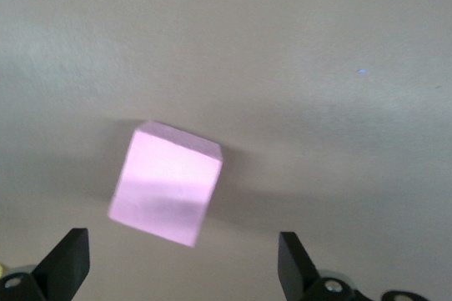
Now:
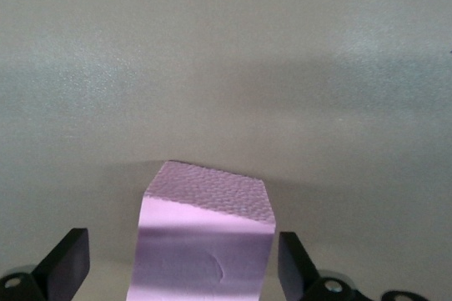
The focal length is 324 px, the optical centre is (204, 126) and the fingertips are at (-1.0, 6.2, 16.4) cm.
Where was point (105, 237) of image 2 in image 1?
[93, 175]
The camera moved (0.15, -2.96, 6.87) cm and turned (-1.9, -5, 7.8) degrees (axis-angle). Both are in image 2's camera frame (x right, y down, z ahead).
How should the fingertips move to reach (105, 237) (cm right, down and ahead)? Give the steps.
Same point in image 1: (93, 175)
Lens distortion: small
Corrected for the turn = (93, 175) rotated by (1.9, 5, -7.8) degrees = (131, 175)
Parallax in y = 175 - 237 = -62 px
Pixels from centre = 175 - 126 = 49 px
Depth = (focal length × move down - pixels from centre × move ahead) / parallax = (324 × (-2.96) - 49 × 6.87) / (-62) = (-959.04 - 336.63) / (-62) = -1295.67 / (-62) = 20.9 cm
Right of the camera = (x - centre x) × depth / focal length = (105 - 204) × 20.9 / 324 = -6.4 cm
Down from the camera = (y - centre y) × depth / focal length = (237 - 126) × 20.9 / 324 = 7.2 cm
Offset = (right, down, depth) - fingertips = (-6.4, 7.2, 20.9) - (-1.0, 6.2, 16.4) = (-5.4, 1.0, 4.5) cm
Between the fingers? no
